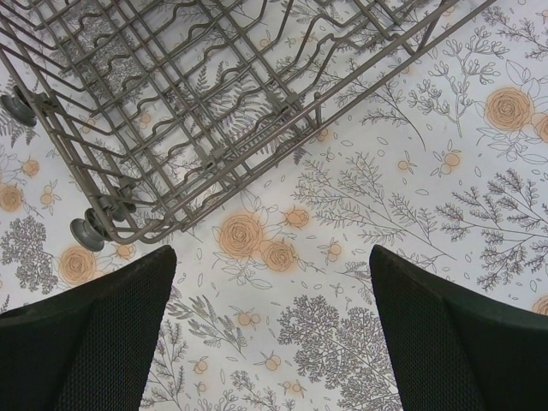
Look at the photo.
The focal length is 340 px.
- Could you tell me how far apart the spot at pixel <511, 95> and the spot at pixel <309, 347> really are?
Options: 20 cm | 29 cm
- 29 cm
- Estimate the camera's range to the spot at pixel <416, 324>.
Options: 6 cm | 4 cm | 10 cm
- 10 cm
- At what distance from the camera does the spot at pixel <511, 95> appear?
Options: 48 cm | 29 cm | 11 cm | 18 cm
- 29 cm
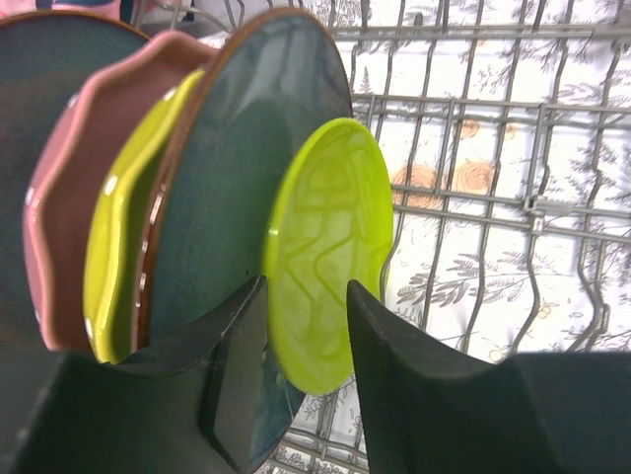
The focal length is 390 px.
- Could you tell me how far apart the spot at pixel <288, 35> and the spot at pixel <136, 237> really are?
Options: 9 cm | 2 cm | 1 cm | 4 cm
- 9 cm
- Estimate the camera's range to the spot at pixel <63, 140>.
Options: 41 cm | 24 cm | 14 cm
- 14 cm
- At what distance from the camera does the spot at pixel <115, 58> appear?
Options: 5 cm | 8 cm | 21 cm | 13 cm
- 21 cm
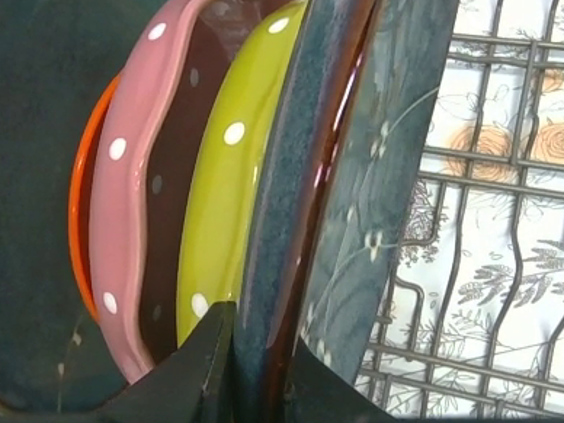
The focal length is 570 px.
- Could you tell me how far apart the spot at pixel <288, 122> and the spot at pixel <384, 400> really are?
Options: 71 cm | 26 cm | 43 cm | 15 cm
- 26 cm
- Estimate the camera's range to the spot at pixel <26, 105>.
Options: 20 cm | 13 cm
- 20 cm
- At what distance from the camera does the spot at pixel <384, 400> appear?
Options: 62 cm | 31 cm
- 31 cm
